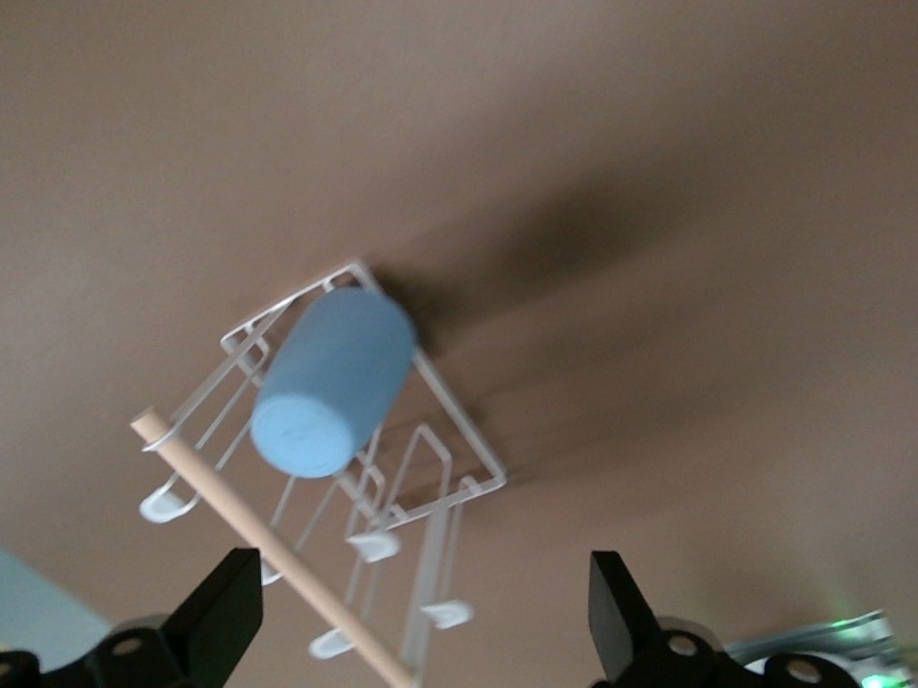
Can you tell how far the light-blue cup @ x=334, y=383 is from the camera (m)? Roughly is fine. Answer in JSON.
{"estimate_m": 0.28}
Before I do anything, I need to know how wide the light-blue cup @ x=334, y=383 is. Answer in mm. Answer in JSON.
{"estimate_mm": 71}
